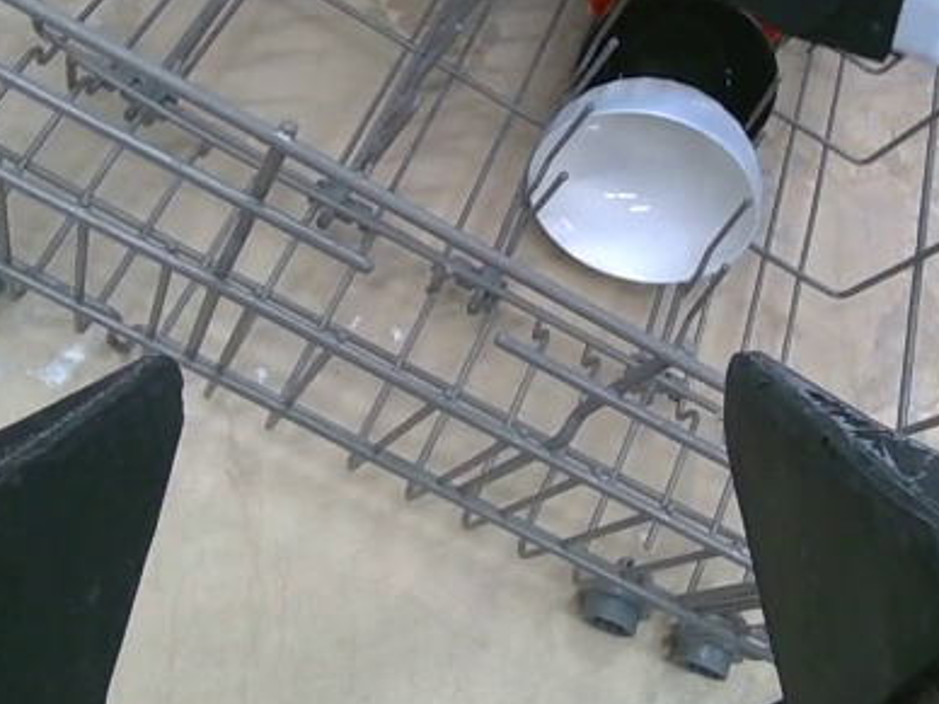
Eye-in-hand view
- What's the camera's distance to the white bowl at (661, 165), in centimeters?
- 50.9 cm
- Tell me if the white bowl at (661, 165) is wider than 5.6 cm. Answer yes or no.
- yes
